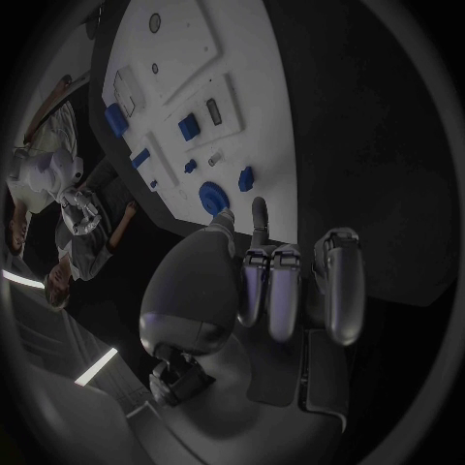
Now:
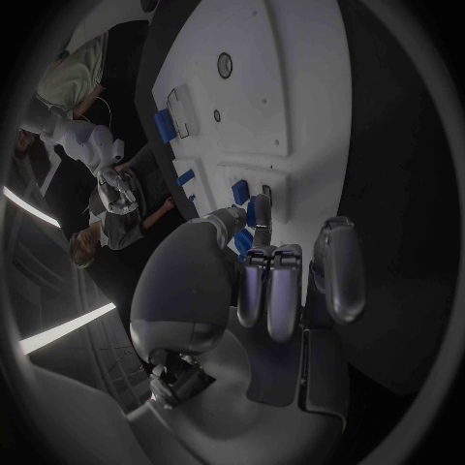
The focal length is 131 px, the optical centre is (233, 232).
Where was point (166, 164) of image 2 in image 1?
[127, 171]
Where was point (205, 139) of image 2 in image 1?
[151, 105]
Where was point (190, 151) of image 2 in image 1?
[141, 131]
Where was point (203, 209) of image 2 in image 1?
[168, 191]
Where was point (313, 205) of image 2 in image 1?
[259, 89]
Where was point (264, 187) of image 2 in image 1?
[209, 103]
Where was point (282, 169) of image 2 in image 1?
[219, 72]
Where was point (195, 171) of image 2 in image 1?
[149, 148]
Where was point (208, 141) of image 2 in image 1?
[154, 105]
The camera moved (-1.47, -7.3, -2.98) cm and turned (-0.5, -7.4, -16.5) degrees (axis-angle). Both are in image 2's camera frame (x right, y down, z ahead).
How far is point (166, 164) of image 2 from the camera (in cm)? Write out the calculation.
In image 1: (127, 171)
Lens distortion: too large to triangulate
Estimated depth ≈ 45.7 cm
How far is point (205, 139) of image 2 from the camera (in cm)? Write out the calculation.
In image 1: (151, 105)
Lens distortion: too large to triangulate
Estimated depth ≈ 19.0 cm
